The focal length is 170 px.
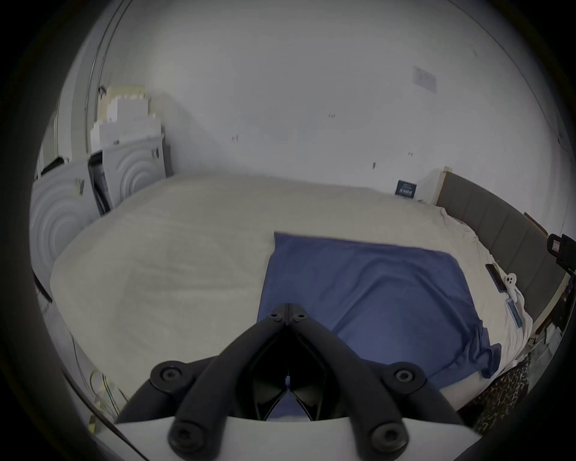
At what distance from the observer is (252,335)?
72mm

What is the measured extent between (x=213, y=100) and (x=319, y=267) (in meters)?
1.285

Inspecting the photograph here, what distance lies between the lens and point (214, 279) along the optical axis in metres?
0.336

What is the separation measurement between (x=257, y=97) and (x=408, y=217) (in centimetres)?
114.6

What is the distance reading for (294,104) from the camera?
89.0cm

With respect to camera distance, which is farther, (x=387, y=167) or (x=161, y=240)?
(x=387, y=167)

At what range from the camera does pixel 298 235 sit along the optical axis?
49.9cm

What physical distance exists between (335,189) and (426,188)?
0.811m

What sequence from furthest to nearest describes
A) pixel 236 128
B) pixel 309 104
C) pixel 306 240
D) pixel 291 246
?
pixel 236 128
pixel 309 104
pixel 306 240
pixel 291 246

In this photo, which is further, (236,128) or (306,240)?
(236,128)

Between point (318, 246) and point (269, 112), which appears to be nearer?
point (318, 246)

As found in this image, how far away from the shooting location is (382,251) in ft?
1.477

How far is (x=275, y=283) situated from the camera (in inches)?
13.45

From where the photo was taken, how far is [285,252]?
1.361ft

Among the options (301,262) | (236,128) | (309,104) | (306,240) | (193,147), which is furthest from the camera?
(193,147)

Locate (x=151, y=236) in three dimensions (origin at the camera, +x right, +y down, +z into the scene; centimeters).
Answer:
(-43.3, 1.7, 42.4)

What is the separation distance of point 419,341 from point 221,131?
143.4 cm

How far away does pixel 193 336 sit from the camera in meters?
0.221

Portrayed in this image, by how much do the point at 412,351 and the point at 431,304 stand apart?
0.153 m

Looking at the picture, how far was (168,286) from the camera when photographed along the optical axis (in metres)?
0.295

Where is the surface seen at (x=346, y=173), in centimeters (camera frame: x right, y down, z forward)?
(39.8, -39.5, 108.0)

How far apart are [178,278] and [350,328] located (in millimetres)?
367

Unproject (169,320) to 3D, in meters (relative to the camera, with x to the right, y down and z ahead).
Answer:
(-0.219, 0.165, 0.233)
